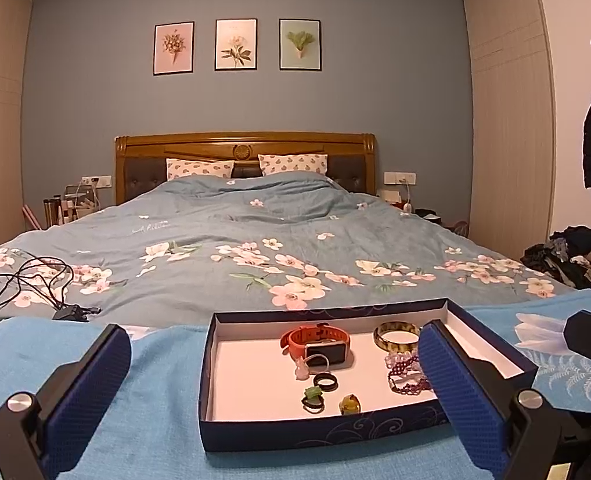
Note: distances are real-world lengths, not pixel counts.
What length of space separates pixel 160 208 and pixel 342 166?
123.1 cm

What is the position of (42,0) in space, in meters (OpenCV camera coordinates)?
(-2.089, -1.992, 1.899)

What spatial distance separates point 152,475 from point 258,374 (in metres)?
0.155

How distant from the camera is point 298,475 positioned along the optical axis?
209 millimetres

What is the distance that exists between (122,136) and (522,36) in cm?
284.8

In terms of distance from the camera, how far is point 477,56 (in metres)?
2.248

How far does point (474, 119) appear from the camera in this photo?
246.3 cm

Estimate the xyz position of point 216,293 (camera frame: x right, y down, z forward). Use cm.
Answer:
(-14.3, 9.9, 63.4)

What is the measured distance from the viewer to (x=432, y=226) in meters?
1.414

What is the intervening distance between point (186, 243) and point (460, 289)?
725mm

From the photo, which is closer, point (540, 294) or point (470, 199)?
point (540, 294)

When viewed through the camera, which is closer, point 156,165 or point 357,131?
point 156,165

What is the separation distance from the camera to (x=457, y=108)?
244.7 centimetres

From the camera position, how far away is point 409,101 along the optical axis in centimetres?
240.4

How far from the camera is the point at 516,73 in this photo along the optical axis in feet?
6.098

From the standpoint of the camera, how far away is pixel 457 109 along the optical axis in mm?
2450

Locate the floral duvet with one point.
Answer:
(269, 228)

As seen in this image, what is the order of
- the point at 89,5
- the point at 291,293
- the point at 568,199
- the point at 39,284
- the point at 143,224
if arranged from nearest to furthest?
1. the point at 291,293
2. the point at 39,284
3. the point at 143,224
4. the point at 568,199
5. the point at 89,5
